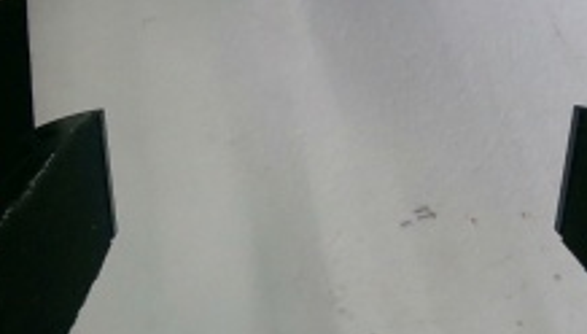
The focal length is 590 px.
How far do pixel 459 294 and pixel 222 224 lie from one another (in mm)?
103

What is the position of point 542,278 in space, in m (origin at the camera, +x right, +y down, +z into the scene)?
(0.103, 0.046, 0.251)

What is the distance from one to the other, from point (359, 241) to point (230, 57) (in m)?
0.11

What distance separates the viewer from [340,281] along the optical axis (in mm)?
249

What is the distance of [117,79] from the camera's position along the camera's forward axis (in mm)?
281

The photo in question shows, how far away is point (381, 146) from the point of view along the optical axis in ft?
0.89

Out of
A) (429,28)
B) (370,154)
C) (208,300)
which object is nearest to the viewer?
(208,300)

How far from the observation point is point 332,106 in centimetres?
27.7

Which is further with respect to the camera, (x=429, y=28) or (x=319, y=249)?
(x=429, y=28)

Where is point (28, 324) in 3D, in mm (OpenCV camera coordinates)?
(-32, 19, 72)

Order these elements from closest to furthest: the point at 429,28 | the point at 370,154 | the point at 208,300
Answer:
the point at 208,300, the point at 370,154, the point at 429,28

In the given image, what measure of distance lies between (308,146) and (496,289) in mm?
99

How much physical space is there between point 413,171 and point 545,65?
8.8cm

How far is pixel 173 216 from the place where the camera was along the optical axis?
0.845ft

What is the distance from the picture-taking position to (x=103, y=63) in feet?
0.93

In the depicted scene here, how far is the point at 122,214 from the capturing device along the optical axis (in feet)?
0.85

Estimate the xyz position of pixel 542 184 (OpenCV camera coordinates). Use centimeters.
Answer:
(11.0, 0.7, 26.5)

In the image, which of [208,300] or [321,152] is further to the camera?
[321,152]

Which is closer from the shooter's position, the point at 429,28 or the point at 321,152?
the point at 321,152

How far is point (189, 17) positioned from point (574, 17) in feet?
0.65

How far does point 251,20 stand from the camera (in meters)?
0.29

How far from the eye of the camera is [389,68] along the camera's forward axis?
0.934 feet

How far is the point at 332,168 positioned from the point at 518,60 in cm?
10.9
